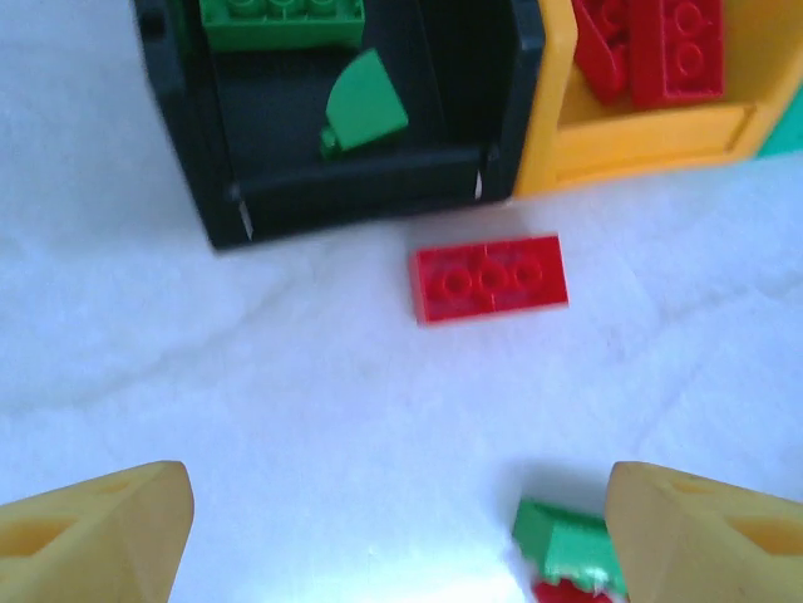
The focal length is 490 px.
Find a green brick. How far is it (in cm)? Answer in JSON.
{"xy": [239, 25], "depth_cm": 19.5}
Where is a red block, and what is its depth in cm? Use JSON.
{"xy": [467, 282], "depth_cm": 20.8}
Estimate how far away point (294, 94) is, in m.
0.217
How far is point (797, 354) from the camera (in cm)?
26.1
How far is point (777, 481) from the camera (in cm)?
25.4
